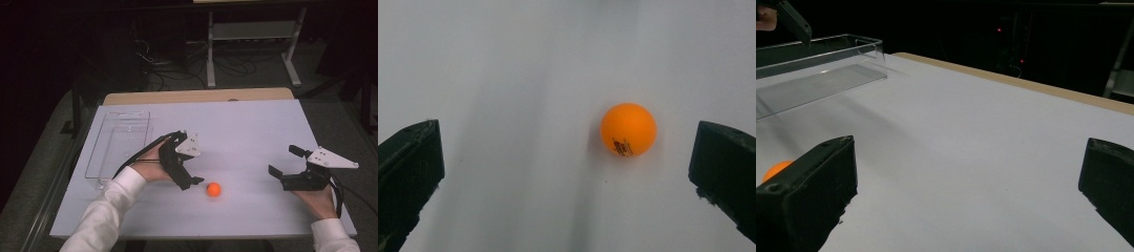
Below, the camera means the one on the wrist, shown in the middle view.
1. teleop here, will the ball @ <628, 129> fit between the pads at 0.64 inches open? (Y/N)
N
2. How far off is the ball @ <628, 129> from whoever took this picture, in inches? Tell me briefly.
From where the picture was taken, the ball @ <628, 129> is about 6.9 inches away.
